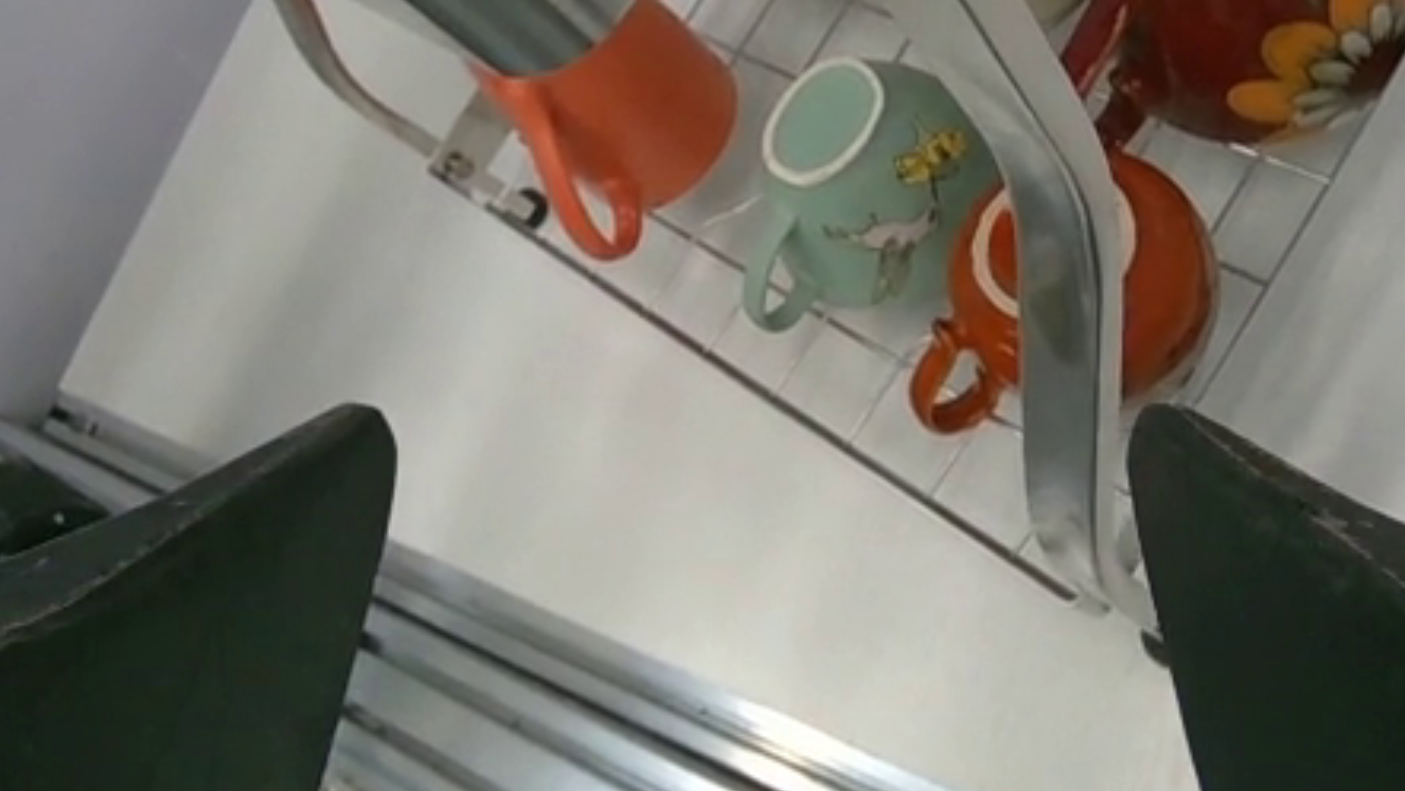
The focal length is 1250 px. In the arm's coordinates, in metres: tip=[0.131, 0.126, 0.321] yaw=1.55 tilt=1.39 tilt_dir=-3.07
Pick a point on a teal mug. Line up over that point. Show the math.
Teal mug: at (875, 160)
Spot straight below the gripper: (1238, 744)
Offset right in the image ≈ -0.070 m
Offset up in the image ≈ 0.178 m
Image right, in the arm's axes = (cos(yaw), sin(yaw)) = (cos(1.55), sin(1.55)) = (0.021, 1.000)
Image up, in the arm's axes = (-sin(yaw), cos(yaw)) = (-1.000, 0.021)
Move = offset right · image right + offset up · image up = -0.070 · (0.021, 1.000) + 0.178 · (-1.000, 0.021) = (-0.179, -0.066) m
Goal = tip + move = (0.131, 0.126) + (-0.179, -0.066) = (-0.048, 0.060) m
Distance to move = √((-0.179)² + (-0.066)²) = 0.191 m
Lined up before moving (within 0.02 m)? 0.191 ≥ 0.02, so no
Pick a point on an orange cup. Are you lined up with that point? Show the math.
Orange cup: at (630, 125)
Spot straight below the gripper: (1238, 744)
Offset right in the image ≈ -0.174 m
Offset up in the image ≈ 0.226 m
Image right, in the arm's axes = (cos(yaw), sin(yaw)) = (cos(1.55), sin(1.55)) = (0.021, 1.000)
Image up, in the arm's axes = (-sin(yaw), cos(yaw)) = (-1.000, 0.021)
Move = offset right · image right + offset up · image up = -0.174 · (0.021, 1.000) + 0.226 · (-1.000, 0.021) = (-0.230, -0.169) m
Goal = tip + move = (0.131, 0.126) + (-0.230, -0.169) = (-0.099, -0.043) m
Distance to move = √((-0.230)² + (-0.169)²) = 0.285 m
Lined up (within 0.02 m)? 0.285 ≥ 0.02, so no
